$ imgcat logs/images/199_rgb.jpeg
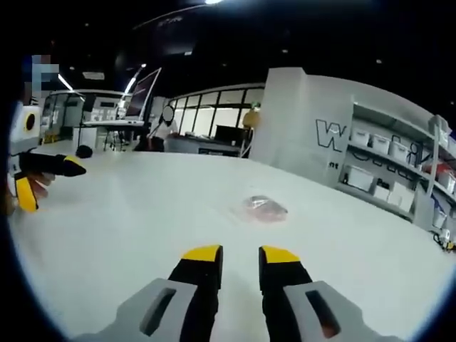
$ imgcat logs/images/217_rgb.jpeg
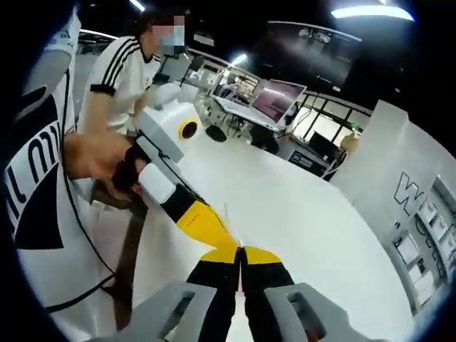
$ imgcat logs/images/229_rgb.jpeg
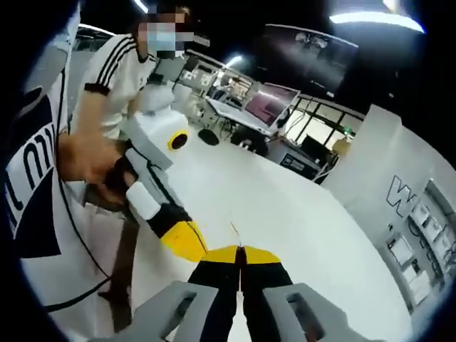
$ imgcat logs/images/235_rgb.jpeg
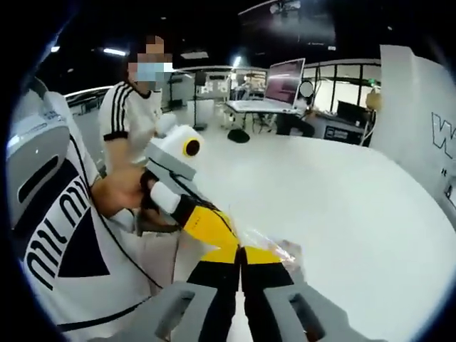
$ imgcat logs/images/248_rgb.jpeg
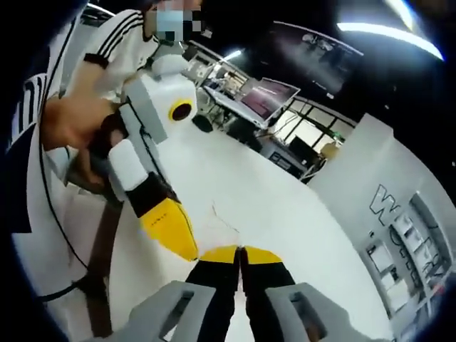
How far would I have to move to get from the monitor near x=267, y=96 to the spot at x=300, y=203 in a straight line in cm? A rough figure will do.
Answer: 54
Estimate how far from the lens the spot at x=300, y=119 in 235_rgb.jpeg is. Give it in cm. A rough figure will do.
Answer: 206
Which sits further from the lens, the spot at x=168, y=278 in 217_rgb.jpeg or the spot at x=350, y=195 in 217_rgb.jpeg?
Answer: spot at x=350, y=195 in 217_rgb.jpeg
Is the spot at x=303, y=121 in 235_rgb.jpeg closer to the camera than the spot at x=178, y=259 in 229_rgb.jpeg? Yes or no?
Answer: No
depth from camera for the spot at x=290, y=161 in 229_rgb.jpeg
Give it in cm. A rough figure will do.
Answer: 239
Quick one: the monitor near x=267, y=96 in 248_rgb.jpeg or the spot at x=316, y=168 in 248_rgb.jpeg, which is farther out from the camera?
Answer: spot at x=316, y=168 in 248_rgb.jpeg
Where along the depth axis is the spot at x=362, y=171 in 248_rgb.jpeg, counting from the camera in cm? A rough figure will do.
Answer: 203
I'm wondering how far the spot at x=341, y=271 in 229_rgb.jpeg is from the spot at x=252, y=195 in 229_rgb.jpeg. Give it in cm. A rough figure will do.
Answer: 35
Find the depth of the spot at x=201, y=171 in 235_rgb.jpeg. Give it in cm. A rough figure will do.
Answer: 37
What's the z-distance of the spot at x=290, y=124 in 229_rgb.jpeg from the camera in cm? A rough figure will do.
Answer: 469
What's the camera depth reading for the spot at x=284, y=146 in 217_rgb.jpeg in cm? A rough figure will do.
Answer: 236
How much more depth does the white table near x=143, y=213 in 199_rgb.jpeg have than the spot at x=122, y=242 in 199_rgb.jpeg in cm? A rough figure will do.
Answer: 6
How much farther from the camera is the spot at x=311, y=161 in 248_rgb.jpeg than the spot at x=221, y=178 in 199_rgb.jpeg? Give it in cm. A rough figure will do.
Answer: 217
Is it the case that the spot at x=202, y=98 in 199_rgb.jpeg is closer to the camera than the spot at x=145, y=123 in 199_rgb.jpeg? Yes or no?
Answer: No
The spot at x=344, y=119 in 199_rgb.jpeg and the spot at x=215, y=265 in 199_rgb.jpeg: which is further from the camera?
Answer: spot at x=344, y=119 in 199_rgb.jpeg
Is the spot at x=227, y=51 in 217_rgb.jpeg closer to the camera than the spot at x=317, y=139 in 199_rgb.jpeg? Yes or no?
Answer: No
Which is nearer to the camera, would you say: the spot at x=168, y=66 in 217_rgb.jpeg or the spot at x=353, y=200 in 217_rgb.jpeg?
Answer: spot at x=353, y=200 in 217_rgb.jpeg
